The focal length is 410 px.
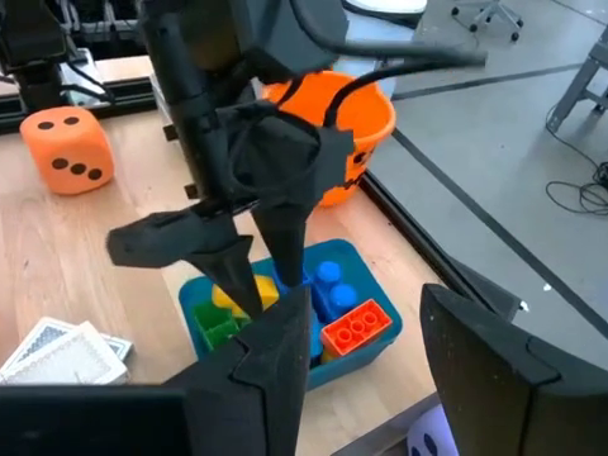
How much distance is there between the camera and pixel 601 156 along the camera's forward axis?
92.07 inches

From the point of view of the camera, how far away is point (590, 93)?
2.404 meters

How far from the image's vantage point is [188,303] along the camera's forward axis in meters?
0.383

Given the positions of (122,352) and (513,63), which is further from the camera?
(513,63)

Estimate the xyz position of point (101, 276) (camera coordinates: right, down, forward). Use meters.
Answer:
(-0.221, 0.054, 0.457)

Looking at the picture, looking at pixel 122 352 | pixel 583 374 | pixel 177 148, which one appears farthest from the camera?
pixel 177 148

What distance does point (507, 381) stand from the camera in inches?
2.43

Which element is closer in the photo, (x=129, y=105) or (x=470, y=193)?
(x=129, y=105)

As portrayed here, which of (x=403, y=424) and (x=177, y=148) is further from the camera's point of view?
(x=177, y=148)

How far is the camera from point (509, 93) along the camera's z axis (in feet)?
9.025

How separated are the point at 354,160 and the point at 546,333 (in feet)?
4.530

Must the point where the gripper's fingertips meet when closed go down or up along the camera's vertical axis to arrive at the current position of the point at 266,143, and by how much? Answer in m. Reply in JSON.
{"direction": "up", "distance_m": 0.070}

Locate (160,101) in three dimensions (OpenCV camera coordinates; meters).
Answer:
(-0.204, -0.180, 0.592)

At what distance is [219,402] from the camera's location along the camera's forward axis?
1.66 inches

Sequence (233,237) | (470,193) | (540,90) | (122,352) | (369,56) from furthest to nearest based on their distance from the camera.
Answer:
(540,90), (470,193), (122,352), (233,237), (369,56)

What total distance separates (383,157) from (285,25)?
1.963 meters

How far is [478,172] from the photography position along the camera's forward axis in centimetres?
208.8

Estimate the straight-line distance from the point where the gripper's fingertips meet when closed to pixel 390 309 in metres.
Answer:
0.301

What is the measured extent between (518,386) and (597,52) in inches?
111.33

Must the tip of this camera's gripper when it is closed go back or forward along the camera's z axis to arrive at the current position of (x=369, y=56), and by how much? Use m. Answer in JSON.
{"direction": "forward", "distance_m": 0.088}

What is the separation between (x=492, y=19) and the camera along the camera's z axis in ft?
11.844

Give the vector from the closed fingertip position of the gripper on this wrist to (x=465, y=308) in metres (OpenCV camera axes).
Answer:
(0.018, -0.002, -0.023)

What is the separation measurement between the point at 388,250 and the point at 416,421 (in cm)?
23.6

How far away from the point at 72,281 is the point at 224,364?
45.3cm

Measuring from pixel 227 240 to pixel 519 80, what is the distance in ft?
10.836

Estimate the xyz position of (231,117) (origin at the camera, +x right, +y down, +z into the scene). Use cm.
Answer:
(-4.4, -6.7, 25.1)

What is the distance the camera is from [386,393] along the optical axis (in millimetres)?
399
